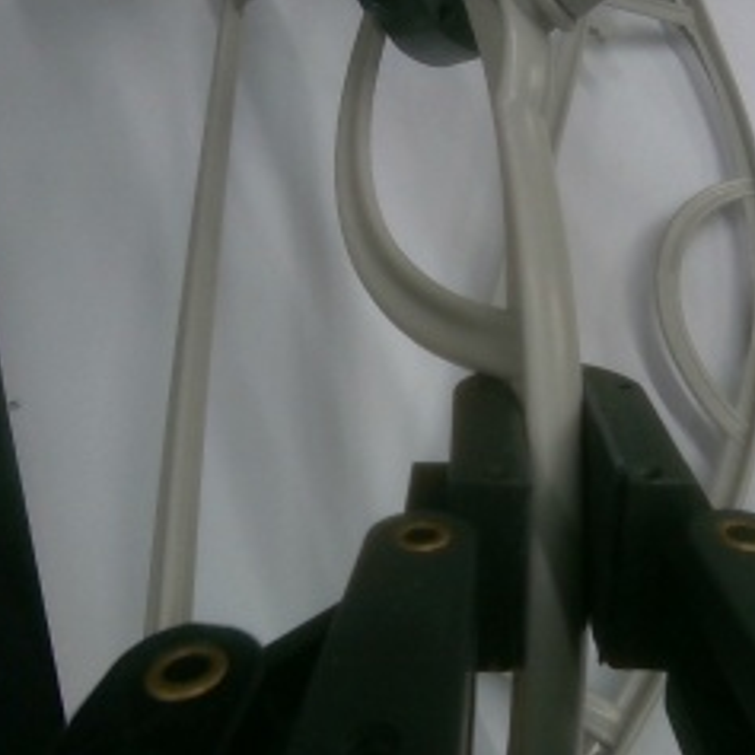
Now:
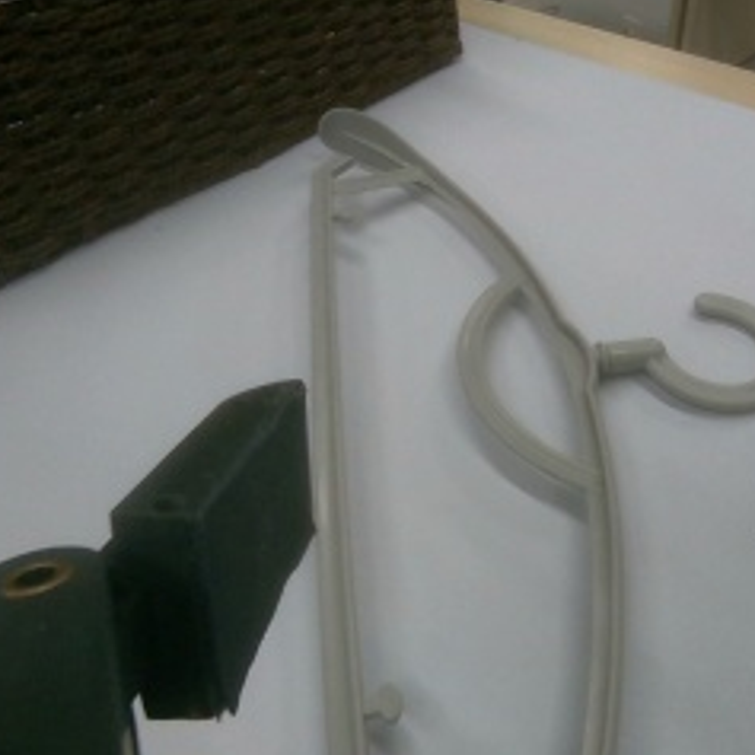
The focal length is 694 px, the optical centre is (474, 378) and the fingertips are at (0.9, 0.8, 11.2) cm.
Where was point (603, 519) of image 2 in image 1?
[736, 473]
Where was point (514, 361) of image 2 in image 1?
[704, 272]
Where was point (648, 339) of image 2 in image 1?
out of view
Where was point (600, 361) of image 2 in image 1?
out of view
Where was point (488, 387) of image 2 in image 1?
[677, 288]
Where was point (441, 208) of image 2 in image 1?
[691, 67]
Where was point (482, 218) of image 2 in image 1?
[734, 102]
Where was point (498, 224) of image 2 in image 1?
[746, 117]
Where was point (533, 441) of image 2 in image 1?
[697, 362]
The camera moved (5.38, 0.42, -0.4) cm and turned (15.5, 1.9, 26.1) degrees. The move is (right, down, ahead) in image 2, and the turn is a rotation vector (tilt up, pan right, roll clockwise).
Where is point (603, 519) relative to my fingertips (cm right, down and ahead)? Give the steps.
In image 1: (736, 473)
Lens distortion: small
With the camera's turn undone = (736, 473) rotated by (-15.5, -1.9, -26.1) degrees = (782, 537)
Disparity in x = 782 − 603 = 179 px
Pixels from centre = 782 − 474 = 308 px
Depth = (focal length × move right − pixels from centre × move ahead) ÷ disparity = (694 × 5.38 − 308 × (-0.4)) ÷ 179 = (3733.72 − (-123.2)) ÷ 179 = 3856.92 ÷ 179 = 21.5 cm
Right of the camera = (x − centre x) × depth ÷ focal length = (603 − 474) × 21.5 ÷ 694 = 4.0 cm
Down from the camera = (y − centre y) × depth ÷ focal length = (519 − 378) × 21.5 ÷ 694 = 4.4 cm
From the fingertips = (right, down, depth) − fingertips = (4.0, 4.4, 21.5) − (0.9, 0.8, 11.2) = (3.1, 3.6, 10.3) cm
Would closing now pinch that exact spot? no
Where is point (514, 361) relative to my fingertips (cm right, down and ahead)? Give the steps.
In image 1: (704, 272)
Lens distortion: small
With the camera's turn undone = (704, 272) rotated by (-15.5, -1.9, -26.1) degrees = (648, 372)
Disparity in x = 648 − 514 = 134 px
Pixels from centre = 648 − 474 = 174 px
Depth = (focal length × move right − pixels from centre × move ahead) ÷ disparity = (694 × 5.38 − 174 × (-0.4)) ÷ 134 = (3733.72 − (-69.6)) ÷ 134 = 3803.32 ÷ 134 = 28.4 cm
Right of the camera = (x − centre x) × depth ÷ focal length = (514 − 474) × 28.4 ÷ 694 = 1.6 cm
Down from the camera = (y − centre y) × depth ÷ focal length = (361 − 378) × 28.4 ÷ 694 = -0.7 cm
From the fingertips = (right, down, depth) − fingertips = (1.6, -0.7, 28.4) − (0.9, 0.8, 11.2) = (0.7, -1.5, 17.2) cm
Would closing now pinch that exact spot? no
